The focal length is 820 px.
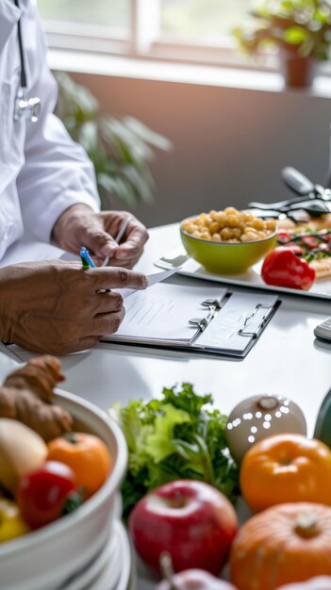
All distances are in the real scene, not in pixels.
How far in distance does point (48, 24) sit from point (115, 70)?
571 millimetres

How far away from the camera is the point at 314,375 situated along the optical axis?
1.15 meters

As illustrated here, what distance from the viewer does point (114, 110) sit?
333 cm

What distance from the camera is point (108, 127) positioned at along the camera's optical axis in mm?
3104

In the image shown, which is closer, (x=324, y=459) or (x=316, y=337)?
(x=324, y=459)

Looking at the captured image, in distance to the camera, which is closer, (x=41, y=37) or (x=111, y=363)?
(x=111, y=363)

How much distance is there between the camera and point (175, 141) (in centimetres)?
326

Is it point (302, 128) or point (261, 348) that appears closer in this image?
point (261, 348)

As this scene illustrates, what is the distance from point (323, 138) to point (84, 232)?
5.41ft

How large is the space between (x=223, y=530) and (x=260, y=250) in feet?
2.80

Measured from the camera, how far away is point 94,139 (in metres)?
3.01

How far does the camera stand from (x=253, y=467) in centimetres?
76

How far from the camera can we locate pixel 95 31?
362 cm

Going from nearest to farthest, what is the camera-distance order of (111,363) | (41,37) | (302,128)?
(111,363)
(41,37)
(302,128)

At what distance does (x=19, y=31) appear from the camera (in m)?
1.60

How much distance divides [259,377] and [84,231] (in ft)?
1.88

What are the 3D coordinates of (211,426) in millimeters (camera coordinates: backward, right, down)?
(-879, 49, 141)

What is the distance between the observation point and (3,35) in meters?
1.52

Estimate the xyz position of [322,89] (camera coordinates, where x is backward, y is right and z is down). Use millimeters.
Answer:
(-3076, 586, -772)

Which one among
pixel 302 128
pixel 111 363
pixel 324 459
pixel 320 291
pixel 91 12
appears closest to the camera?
pixel 324 459

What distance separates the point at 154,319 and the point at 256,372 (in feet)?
0.74

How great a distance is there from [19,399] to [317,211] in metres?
1.15

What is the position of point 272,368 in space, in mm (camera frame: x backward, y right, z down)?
(-1170, 152, 104)
